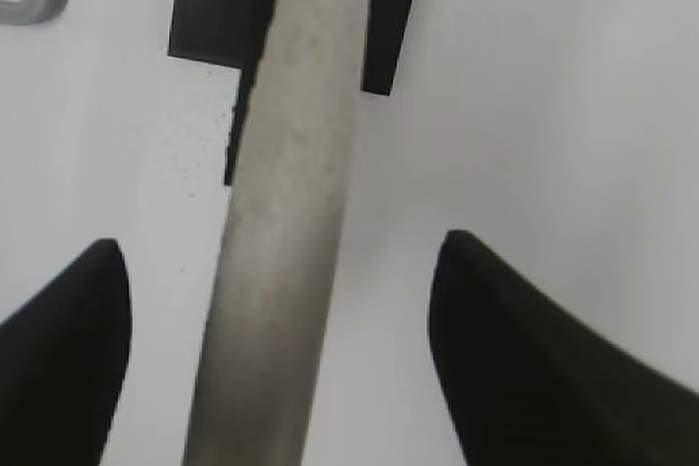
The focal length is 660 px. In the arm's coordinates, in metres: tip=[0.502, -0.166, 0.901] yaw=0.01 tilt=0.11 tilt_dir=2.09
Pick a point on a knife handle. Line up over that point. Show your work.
Knife handle: pixel (287, 191)
Spot straight below the gripper: (283, 292)
Gap right in the picture ≈ 0.002 m
Gap up in the picture ≈ 0.029 m
Picture right, in the arm's axes = (cos(yaw), sin(yaw)) = (cos(0.01), sin(0.01)) = (1.000, 0.010)
Picture up, in the arm's axes = (-sin(yaw), cos(yaw)) = (-0.010, 1.000)
Move = gap right * picture right + gap up * picture up = 0.002 * (1.000, 0.010) + 0.029 * (-0.010, 1.000) = (0.002, 0.029) m
New position = tip + move = (0.502, -0.166) + (0.002, 0.029) = (0.504, -0.137) m
Length of the move = sqrt(0.002^2 + 0.029^2) = 0.029 m
Already lined up (within 0.02 m)? 0.029 >= 0.02, so no
